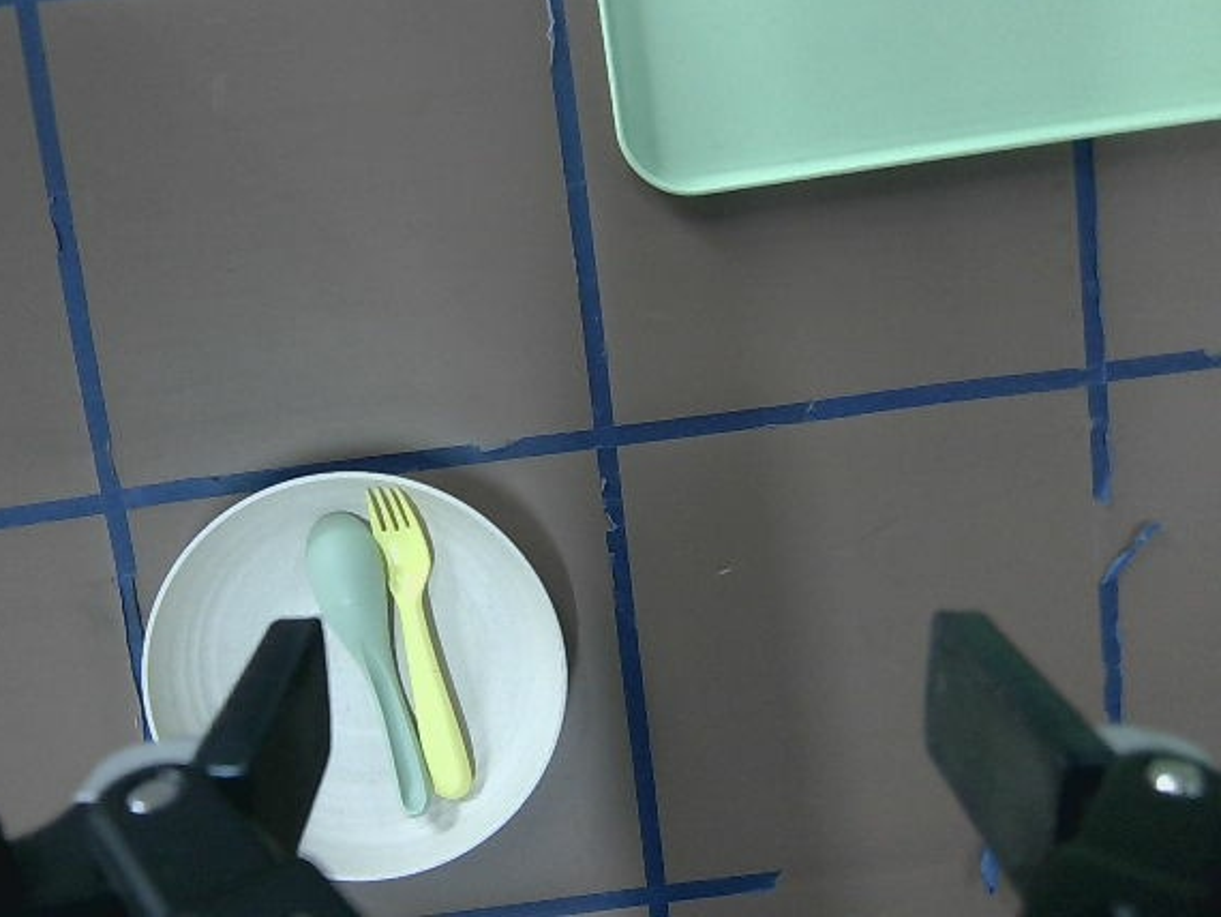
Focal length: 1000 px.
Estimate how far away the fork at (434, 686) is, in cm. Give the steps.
Real size ≈ 15.4 cm
Edges: (389, 489), (460, 798)
Size in pixels = √((460 - 389)² + (798 - 489)²) = 317 px
Depth = focal length × real size / size in pixels = 1000 × 15.4 / 317 = 48.6 cm
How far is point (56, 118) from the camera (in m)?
0.462
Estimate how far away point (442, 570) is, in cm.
49.1
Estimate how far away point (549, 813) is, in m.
0.507
